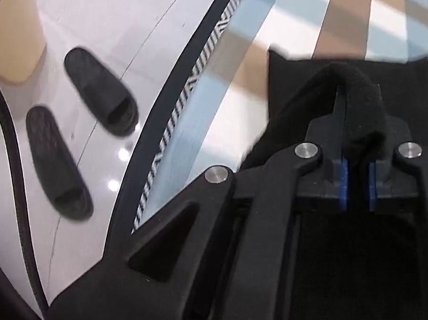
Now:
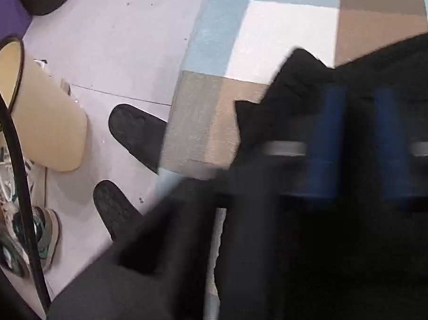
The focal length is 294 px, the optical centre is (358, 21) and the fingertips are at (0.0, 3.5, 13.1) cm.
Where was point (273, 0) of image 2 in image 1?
[284, 13]
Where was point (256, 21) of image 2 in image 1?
[273, 22]
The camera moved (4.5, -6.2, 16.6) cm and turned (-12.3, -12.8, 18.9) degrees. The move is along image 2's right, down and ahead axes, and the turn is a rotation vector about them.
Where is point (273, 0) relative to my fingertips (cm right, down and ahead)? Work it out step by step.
Match in image 1: (284, 13)
Lens distortion: small
Corrected for the turn = (284, 13) rotated by (12.3, 12.8, -18.9) degrees = (340, -36)
Parallax in x = 340 - 273 = 67 px
Pixels from centre = 340 - 358 = -18 px
Depth = (focal length * move right - pixels from centre * move ahead) / parallax = (294 * 4.5 - (-18) * 16.6) / 67 = (1323 - (-298.8)) / 67 = 1621.8 / 67 = 24.2 cm
Right of the camera: about -7.2 cm
Down from the camera: about -1.8 cm
From the fingertips = (right, down, depth) - fingertips = (-7.2, -1.8, 24.2) - (0.0, 3.5, 13.1) = (-7.2, -5.3, 11.1) cm
Would closing now pinch that exact spot? no
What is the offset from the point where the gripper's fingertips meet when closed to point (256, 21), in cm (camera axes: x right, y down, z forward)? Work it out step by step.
Match in image 1: (273, 22)
Lens distortion: small
Corrected for the turn = (273, 22) rotated by (12.3, 12.8, -18.9) degrees = (334, -23)
Parallax in x = 334 - 256 = 78 px
Pixels from centre = 334 - 358 = -24 px
Depth = (focal length * move right - pixels from centre * move ahead) / parallax = (294 * 4.5 - (-24) * 16.6) / 78 = (1323 - (-398.4)) / 78 = 1721.4 / 78 = 22.1 cm
Right of the camera: about -8.0 cm
Down from the camera: about 0.0 cm
From the fingertips = (right, down, depth) - fingertips = (-8.0, 0.0, 22.1) - (0.0, 3.5, 13.1) = (-8.0, -3.5, 9.0) cm
Would closing now pinch that exact spot? no
